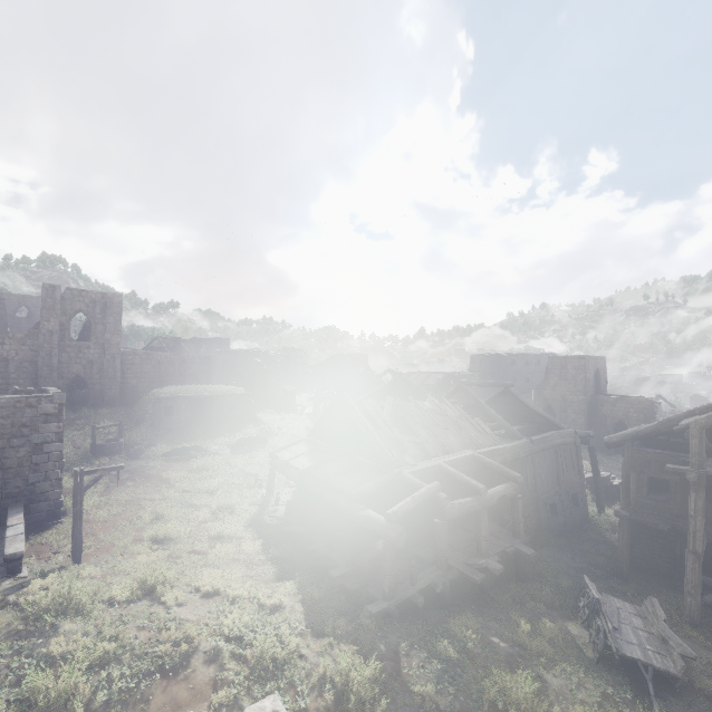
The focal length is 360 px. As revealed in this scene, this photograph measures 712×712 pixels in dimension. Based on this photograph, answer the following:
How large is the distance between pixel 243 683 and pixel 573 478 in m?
20.8

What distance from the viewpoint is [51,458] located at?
15633 millimetres

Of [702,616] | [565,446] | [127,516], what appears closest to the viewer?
[702,616]

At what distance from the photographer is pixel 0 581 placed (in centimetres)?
1091

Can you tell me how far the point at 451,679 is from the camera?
9252 mm

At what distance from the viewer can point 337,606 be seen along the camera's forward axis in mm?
11808

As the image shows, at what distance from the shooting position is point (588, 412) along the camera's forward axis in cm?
3985

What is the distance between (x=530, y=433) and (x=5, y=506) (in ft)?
91.0

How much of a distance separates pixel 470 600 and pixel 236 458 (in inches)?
745

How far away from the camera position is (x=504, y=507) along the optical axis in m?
18.2

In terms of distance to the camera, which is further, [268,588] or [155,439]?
[155,439]

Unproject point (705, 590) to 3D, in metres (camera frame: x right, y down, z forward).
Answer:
(15.28, 10.30, 15.56)

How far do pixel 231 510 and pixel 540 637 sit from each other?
14699 millimetres

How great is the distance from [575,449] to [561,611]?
38.0 ft

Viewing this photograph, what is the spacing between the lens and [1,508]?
47.9 feet

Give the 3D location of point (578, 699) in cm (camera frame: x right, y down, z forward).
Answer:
(575, 889, 920)

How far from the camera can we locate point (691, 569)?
41.2ft

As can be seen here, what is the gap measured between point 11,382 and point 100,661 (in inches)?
1240

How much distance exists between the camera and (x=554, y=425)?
916 inches

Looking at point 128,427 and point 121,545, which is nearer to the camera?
point 121,545

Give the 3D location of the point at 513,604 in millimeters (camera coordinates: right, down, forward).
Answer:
(5907, 9317, 13327)

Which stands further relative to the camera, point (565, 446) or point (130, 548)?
point (565, 446)

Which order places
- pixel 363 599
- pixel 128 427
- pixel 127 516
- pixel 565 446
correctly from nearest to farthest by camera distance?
pixel 363 599 → pixel 127 516 → pixel 565 446 → pixel 128 427
